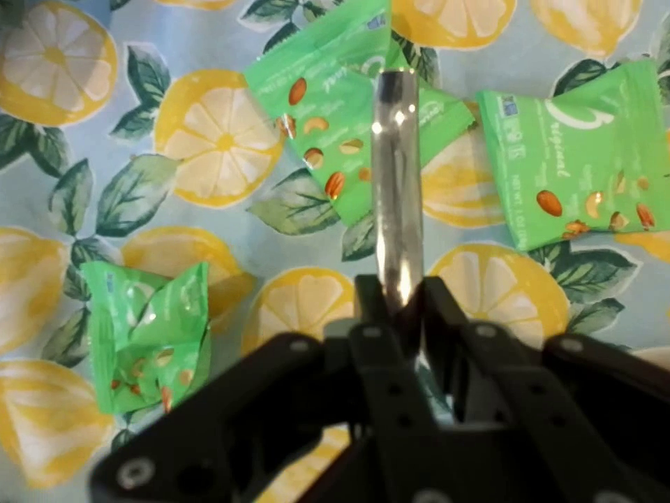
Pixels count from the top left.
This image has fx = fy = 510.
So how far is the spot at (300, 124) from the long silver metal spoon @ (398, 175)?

roughly 5.0 inches

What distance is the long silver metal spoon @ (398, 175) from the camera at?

roughly 6.3 inches

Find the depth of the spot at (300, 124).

roughly 10.7 inches

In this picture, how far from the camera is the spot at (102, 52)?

roughly 11.6 inches

